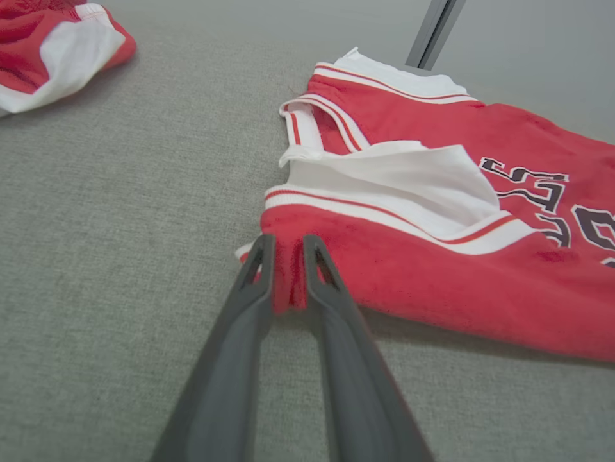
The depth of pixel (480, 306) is 5.6 inches.
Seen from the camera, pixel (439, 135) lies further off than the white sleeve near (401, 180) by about 2.7 inches.
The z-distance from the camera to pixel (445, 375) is 5.5 inches.
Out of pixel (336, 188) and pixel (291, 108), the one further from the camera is pixel (291, 108).
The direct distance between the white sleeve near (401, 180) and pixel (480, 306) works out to 3.0 inches.
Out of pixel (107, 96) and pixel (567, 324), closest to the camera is pixel (567, 324).
